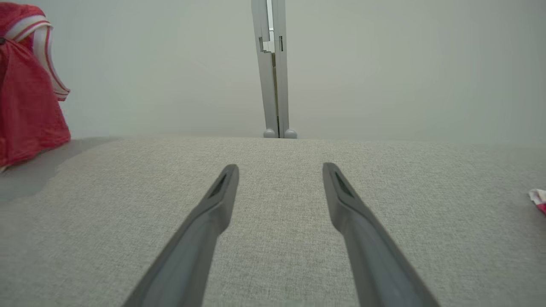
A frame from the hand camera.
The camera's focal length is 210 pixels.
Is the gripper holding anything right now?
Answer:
No, its two fingers are open with nothing between them.
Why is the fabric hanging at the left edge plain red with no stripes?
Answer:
It isn't plain; it has white striped trim.
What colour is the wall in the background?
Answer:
The wall is a pale greyish-green, close to off-white.
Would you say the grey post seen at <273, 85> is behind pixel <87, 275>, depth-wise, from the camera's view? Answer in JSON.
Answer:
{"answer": true}
